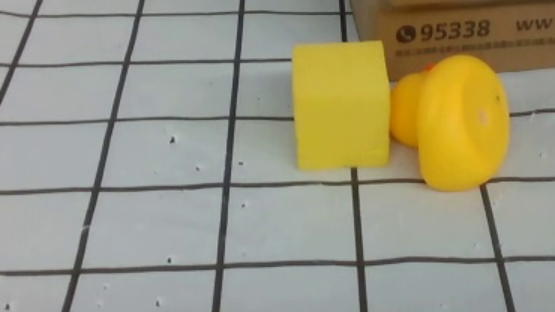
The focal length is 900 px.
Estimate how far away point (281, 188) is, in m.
0.34
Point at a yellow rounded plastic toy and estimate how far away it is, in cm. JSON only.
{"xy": [450, 108], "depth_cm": 31.9}
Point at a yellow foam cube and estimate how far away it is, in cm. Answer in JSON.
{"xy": [341, 78], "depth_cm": 33.3}
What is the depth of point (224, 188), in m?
0.34
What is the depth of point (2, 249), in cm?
31.5
